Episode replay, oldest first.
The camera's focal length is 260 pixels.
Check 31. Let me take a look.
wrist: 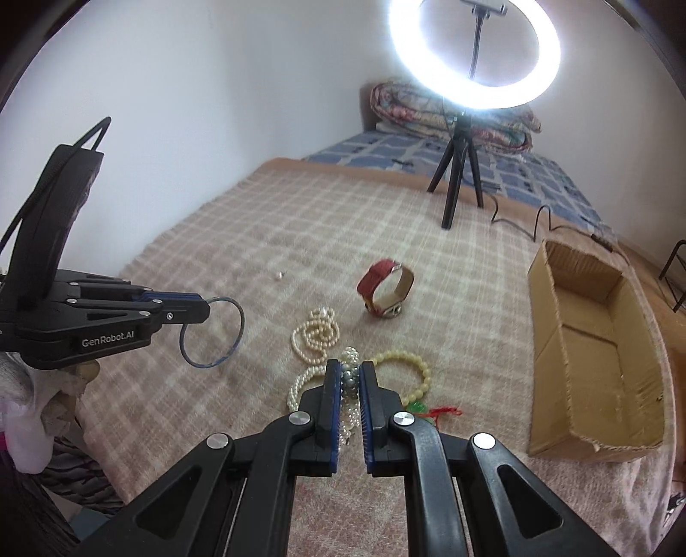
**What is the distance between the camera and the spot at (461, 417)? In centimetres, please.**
Approx. 19.3 centimetres

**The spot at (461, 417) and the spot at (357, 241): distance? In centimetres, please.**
Approx. 26.8 centimetres

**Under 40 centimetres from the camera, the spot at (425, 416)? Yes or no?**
Yes

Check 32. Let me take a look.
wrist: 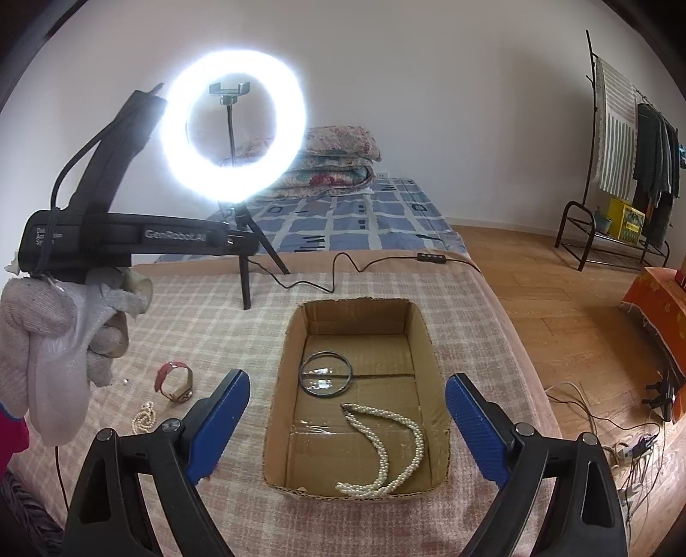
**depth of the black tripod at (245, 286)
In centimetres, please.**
Approx. 48.7 centimetres

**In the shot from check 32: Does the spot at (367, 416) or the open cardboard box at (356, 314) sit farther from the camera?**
The open cardboard box at (356, 314)

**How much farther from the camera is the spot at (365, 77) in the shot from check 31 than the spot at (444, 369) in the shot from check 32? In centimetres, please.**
54.3 centimetres

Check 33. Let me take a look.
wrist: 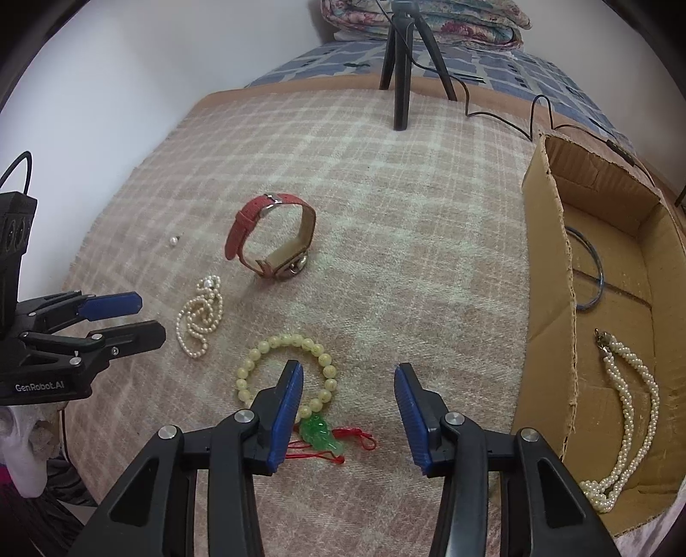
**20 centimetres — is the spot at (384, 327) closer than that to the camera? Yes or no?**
Yes

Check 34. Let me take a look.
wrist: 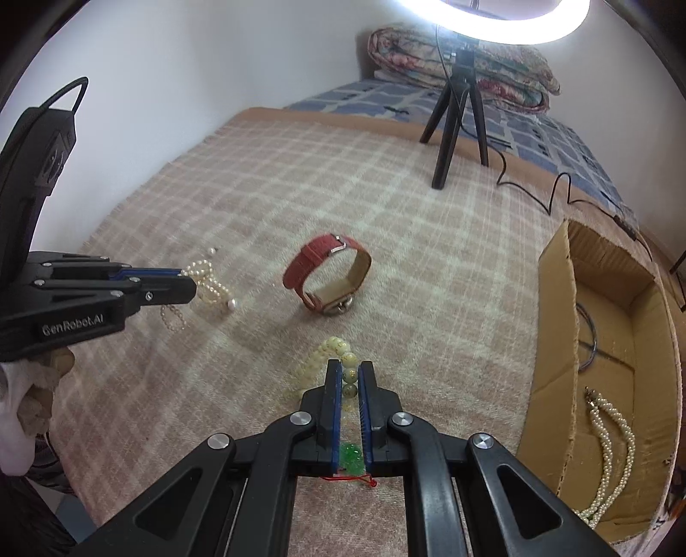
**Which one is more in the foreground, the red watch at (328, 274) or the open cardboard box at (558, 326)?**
The open cardboard box

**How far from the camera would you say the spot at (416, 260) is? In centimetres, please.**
Approx. 22.9 centimetres

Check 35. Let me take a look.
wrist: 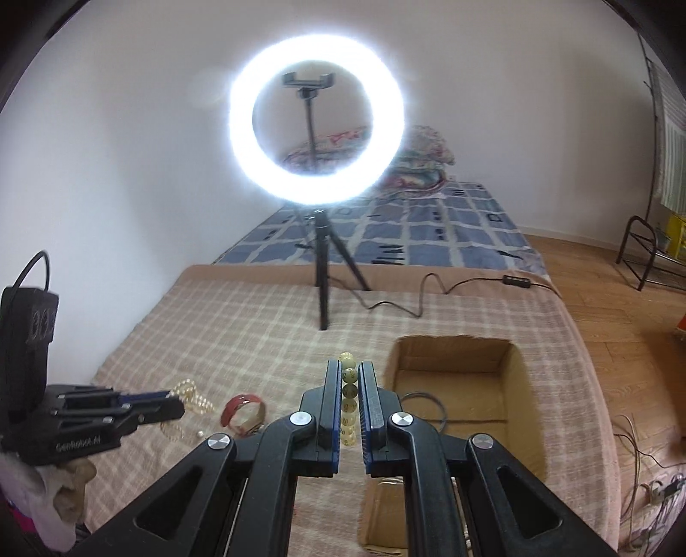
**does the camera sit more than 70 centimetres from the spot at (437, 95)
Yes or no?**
Yes

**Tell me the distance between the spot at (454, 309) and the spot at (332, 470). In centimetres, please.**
Approx. 43.9 centimetres

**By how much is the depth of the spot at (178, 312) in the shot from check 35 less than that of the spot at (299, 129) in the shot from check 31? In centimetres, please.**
14.7 centimetres

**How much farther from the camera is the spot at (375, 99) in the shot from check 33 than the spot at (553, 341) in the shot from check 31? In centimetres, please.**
11.5 centimetres

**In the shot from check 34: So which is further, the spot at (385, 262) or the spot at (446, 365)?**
The spot at (385, 262)

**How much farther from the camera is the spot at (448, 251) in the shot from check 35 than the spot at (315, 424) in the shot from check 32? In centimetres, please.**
37.8 centimetres

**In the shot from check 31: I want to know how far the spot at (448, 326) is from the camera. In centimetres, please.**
Approx. 26.1 centimetres

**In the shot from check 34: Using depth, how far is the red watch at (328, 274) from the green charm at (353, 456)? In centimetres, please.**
Approx. 14.6 centimetres

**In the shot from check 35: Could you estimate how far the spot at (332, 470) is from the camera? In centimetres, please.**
Approx. 6.8 centimetres

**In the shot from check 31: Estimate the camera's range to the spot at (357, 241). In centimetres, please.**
Approx. 37.2 centimetres

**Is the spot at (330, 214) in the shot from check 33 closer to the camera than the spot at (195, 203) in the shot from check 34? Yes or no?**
Yes

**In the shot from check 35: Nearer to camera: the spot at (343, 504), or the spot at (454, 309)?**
The spot at (343, 504)

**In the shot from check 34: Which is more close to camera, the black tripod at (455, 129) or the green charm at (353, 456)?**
The green charm

